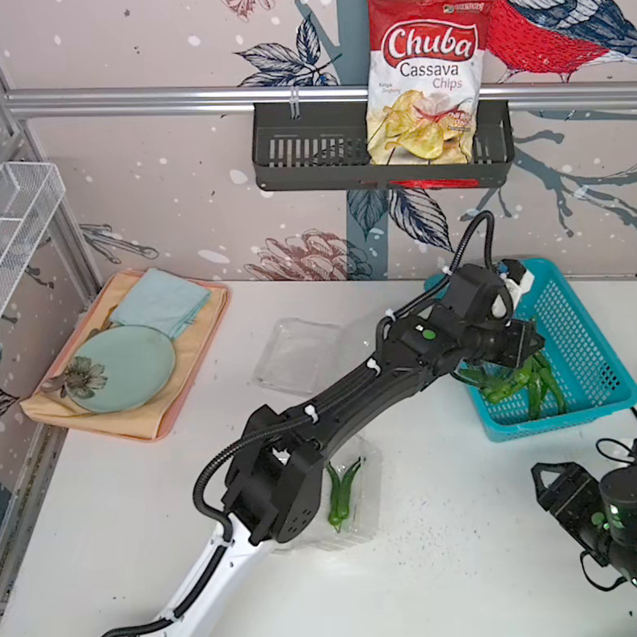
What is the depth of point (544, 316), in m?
1.13
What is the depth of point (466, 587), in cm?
84.7
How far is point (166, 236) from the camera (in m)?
1.17
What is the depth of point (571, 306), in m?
1.06
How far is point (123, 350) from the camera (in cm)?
110.5
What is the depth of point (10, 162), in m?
0.92
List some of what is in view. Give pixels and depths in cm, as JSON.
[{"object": "black wire shelf basket", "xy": [294, 150], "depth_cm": 94.9}, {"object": "pale green round plate", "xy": [137, 363], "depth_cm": 108.6}, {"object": "Chuba cassava chips bag", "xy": [423, 105], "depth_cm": 87.4}]
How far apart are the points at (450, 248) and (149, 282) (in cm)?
62.4
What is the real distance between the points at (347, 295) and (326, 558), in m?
0.57
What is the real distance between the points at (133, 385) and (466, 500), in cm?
60.4
